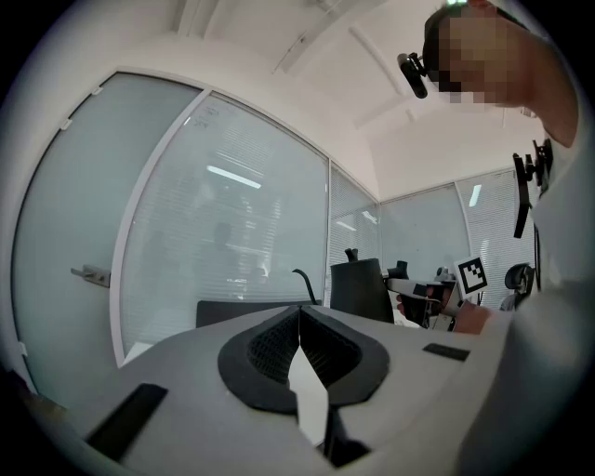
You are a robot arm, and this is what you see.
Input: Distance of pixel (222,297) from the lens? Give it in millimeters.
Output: ~635 millimeters
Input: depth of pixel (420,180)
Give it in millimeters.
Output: ~1652 millimeters
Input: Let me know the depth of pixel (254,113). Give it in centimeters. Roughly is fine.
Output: ~89 centimeters
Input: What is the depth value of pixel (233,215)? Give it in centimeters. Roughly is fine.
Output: ~73 centimeters
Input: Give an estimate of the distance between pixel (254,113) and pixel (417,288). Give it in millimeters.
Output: ~1420 millimeters
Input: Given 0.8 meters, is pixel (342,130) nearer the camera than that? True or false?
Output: false
